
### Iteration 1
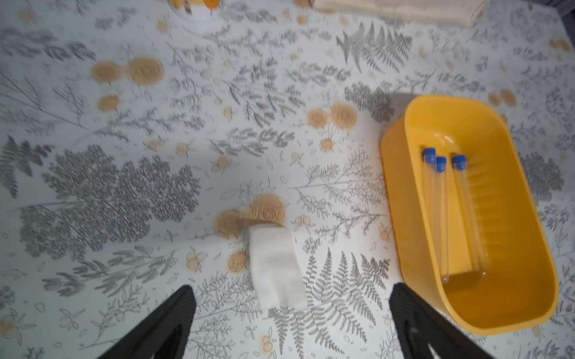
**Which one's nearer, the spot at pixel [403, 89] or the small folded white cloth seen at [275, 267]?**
small folded white cloth seen at [275, 267]

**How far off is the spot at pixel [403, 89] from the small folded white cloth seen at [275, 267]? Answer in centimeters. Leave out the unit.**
32.1


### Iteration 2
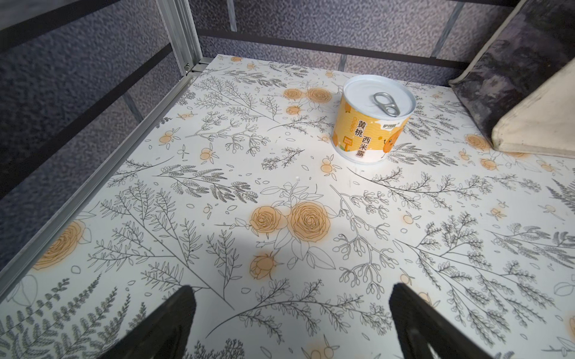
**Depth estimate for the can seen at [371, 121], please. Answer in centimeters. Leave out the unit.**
19.6

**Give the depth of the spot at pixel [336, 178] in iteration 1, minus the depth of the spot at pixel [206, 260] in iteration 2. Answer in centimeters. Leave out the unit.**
9.8

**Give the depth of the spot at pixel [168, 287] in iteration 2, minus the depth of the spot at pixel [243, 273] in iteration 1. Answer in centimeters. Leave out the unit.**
-6.1

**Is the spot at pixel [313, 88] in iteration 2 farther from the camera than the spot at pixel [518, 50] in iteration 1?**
no

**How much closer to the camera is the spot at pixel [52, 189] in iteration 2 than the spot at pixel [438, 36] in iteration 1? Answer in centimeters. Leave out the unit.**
16.2

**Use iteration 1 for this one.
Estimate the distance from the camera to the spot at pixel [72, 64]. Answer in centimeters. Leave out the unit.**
22.7

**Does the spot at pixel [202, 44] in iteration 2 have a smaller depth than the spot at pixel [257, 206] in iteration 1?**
no

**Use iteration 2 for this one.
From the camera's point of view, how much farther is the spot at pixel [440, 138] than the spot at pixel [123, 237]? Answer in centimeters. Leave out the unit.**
9.8

